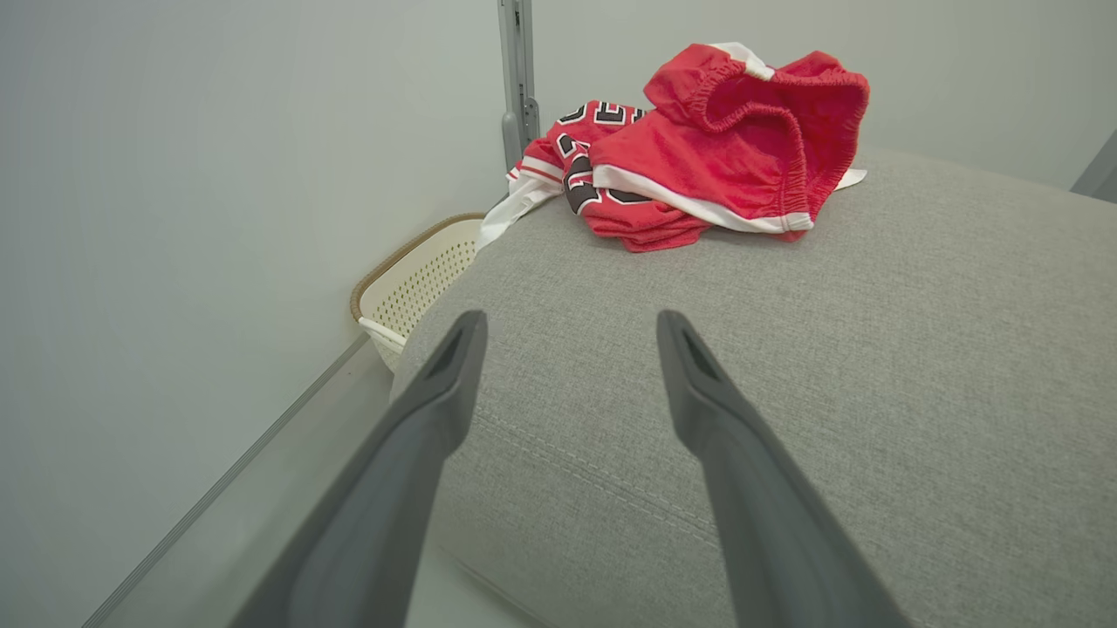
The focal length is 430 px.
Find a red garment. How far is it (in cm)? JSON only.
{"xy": [738, 151], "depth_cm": 31.5}
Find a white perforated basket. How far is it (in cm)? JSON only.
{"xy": [397, 290], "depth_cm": 65.6}
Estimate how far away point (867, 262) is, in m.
0.29
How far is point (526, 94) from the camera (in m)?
0.95
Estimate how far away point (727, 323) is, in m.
0.27
